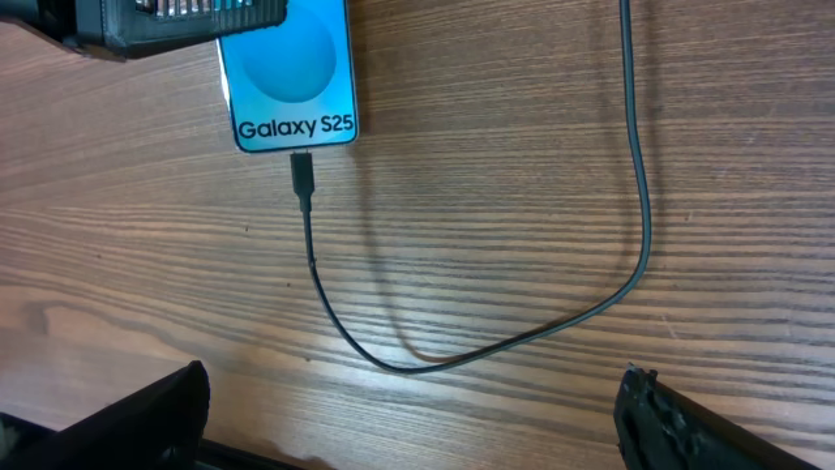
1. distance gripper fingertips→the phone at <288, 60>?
roughly 202mm
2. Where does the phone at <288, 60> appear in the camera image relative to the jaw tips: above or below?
above
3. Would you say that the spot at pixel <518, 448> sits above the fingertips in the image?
no
